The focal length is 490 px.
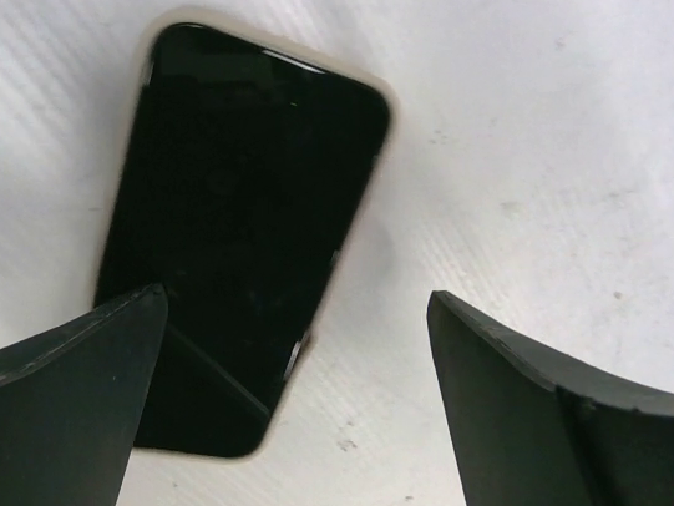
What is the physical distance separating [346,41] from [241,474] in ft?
0.578

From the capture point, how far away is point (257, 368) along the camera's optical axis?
7.03 inches

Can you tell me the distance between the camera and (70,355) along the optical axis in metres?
0.092

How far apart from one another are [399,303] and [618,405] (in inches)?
4.63

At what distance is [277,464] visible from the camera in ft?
0.692

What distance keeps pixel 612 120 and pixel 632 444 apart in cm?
14.6

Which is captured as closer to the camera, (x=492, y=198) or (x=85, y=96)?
(x=85, y=96)

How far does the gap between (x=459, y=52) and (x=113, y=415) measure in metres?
0.138

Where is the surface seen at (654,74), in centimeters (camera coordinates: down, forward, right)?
(-6.0, 16.7, 10.6)

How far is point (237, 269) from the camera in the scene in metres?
0.161

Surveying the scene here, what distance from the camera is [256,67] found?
135 mm

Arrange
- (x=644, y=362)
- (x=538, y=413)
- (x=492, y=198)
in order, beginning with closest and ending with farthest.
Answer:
(x=538, y=413)
(x=492, y=198)
(x=644, y=362)

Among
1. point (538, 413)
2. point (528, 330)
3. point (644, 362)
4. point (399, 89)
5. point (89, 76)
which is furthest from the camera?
point (644, 362)

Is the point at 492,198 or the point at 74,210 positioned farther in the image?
the point at 492,198

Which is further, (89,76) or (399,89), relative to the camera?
(399,89)

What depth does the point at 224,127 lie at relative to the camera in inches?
5.55

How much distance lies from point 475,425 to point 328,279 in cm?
7.7

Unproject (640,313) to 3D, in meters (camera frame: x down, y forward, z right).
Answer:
(0.026, 0.218, 0.132)

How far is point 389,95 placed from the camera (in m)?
0.149

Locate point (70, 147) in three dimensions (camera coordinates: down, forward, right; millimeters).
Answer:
(-30, 135, -76)

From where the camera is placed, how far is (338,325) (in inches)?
7.27

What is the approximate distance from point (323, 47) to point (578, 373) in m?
0.105

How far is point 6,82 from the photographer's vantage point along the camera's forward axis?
0.405 ft
